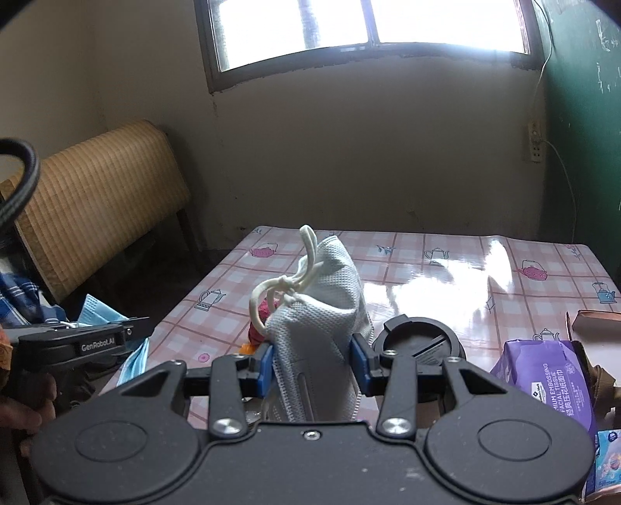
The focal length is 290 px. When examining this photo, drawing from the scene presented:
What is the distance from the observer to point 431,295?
1.458ft

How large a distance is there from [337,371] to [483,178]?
1.17 m

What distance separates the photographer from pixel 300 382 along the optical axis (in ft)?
0.40

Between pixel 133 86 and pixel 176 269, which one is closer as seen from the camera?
pixel 133 86

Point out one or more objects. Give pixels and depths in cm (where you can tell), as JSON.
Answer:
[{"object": "cardboard box", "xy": [594, 317]}, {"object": "purple tissue pack", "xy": [551, 377]}, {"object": "black lid", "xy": [421, 340], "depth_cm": 23.0}, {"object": "white respirator mask", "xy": [324, 330], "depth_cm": 12.2}]

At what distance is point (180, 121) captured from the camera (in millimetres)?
1124

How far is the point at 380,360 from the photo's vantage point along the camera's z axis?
0.332ft

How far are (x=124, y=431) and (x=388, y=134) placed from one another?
1.16 metres

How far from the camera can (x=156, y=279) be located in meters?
1.45

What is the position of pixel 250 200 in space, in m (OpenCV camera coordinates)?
(-0.288, -0.337, 1.291)

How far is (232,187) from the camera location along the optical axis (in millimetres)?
1271

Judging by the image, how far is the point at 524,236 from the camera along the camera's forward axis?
1049 millimetres

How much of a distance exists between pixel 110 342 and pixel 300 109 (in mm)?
1110

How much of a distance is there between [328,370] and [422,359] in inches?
4.74

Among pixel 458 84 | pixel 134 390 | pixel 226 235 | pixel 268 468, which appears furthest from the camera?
pixel 226 235

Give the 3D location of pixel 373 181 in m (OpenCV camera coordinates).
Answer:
(0.250, -0.371, 1.117)

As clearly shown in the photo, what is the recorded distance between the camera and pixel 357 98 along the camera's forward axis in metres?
0.95

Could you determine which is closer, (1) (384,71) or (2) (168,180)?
(1) (384,71)
